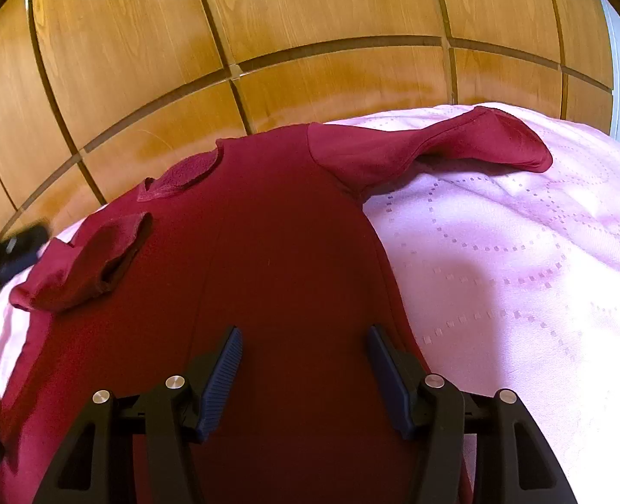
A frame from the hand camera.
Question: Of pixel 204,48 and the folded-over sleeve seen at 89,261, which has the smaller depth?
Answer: The folded-over sleeve seen at 89,261

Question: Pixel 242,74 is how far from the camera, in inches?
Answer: 13.6 in

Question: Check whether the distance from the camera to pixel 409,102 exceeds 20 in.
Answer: No

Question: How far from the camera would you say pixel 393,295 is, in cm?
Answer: 11.5 cm

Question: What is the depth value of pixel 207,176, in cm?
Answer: 25.9 cm

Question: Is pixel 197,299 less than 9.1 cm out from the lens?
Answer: No

